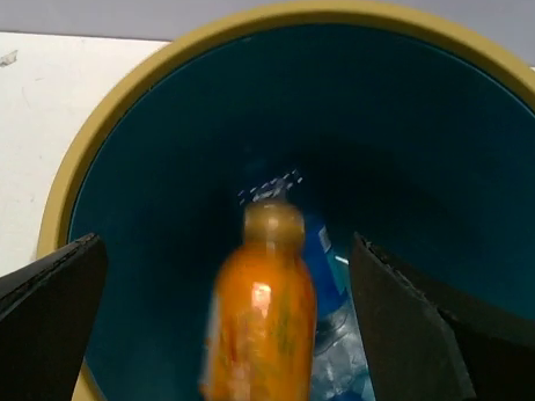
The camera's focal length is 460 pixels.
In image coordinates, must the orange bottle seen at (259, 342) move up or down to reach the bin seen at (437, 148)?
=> up
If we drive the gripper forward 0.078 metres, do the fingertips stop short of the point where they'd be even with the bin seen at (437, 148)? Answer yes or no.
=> yes
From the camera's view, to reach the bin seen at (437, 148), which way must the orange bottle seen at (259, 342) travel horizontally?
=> right
